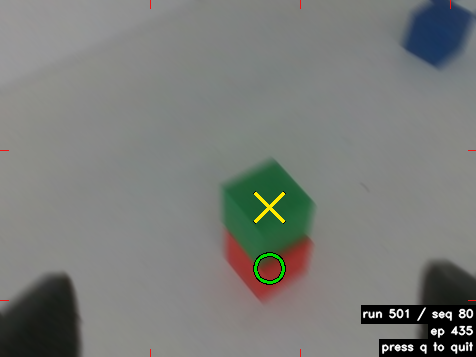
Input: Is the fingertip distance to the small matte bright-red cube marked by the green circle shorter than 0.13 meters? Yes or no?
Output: no
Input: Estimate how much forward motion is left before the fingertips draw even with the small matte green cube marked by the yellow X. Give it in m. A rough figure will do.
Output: 0.27 meters
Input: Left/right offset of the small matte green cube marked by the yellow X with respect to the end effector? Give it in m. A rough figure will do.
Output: right 0.02 meters
